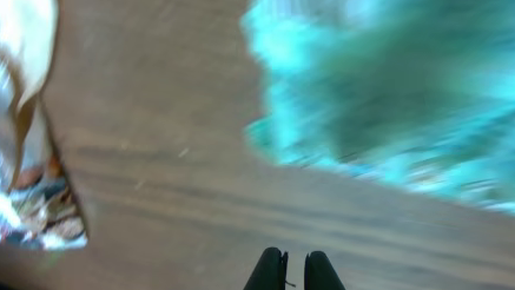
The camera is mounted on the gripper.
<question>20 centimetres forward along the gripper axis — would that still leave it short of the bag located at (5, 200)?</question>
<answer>Nope</answer>
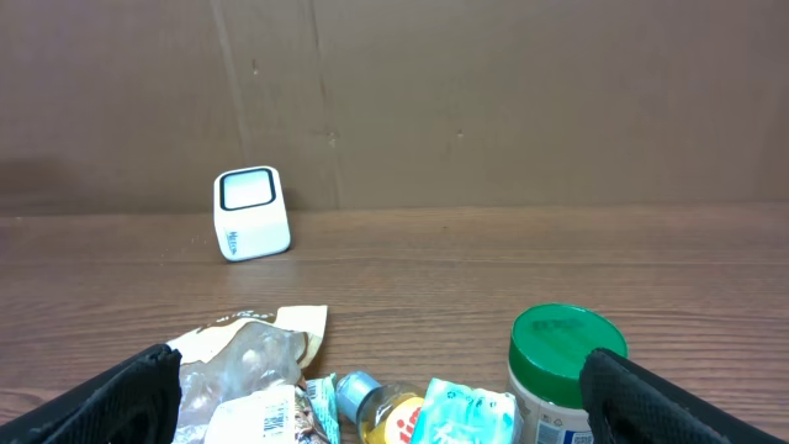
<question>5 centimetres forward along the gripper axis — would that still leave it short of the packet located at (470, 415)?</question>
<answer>Yep</answer>
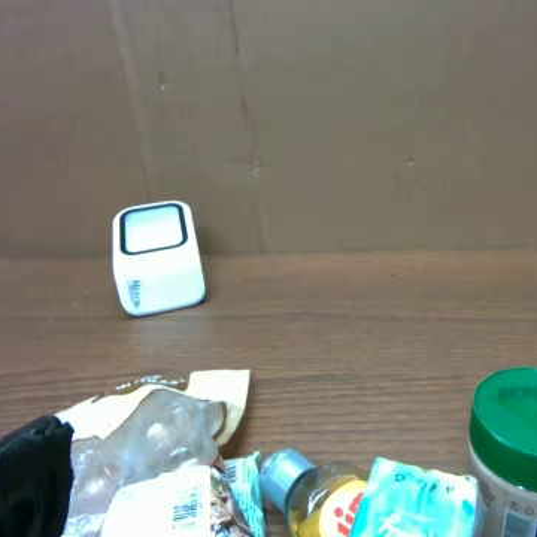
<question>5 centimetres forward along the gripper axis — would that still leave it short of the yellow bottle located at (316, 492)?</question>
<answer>Yep</answer>
